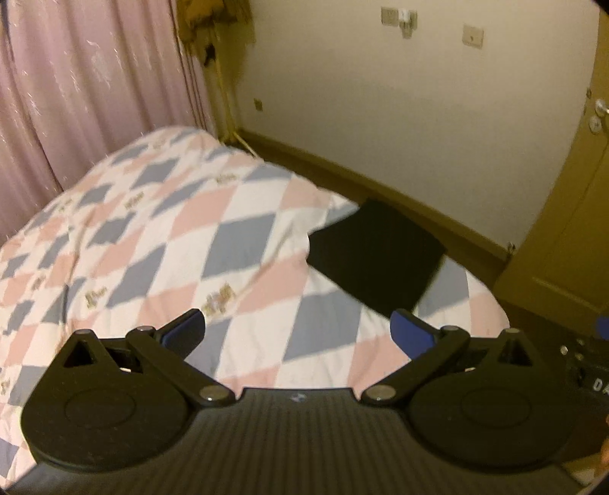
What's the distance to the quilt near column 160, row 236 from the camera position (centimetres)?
Roughly 68.2 cm from the viewpoint.
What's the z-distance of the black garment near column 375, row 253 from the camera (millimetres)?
I'd estimate 607 mm.
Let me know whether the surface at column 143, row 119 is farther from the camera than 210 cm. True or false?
False.
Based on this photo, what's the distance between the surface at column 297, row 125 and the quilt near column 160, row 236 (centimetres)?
It comes to 150.5 cm.
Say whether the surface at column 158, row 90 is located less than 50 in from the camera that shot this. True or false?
False.
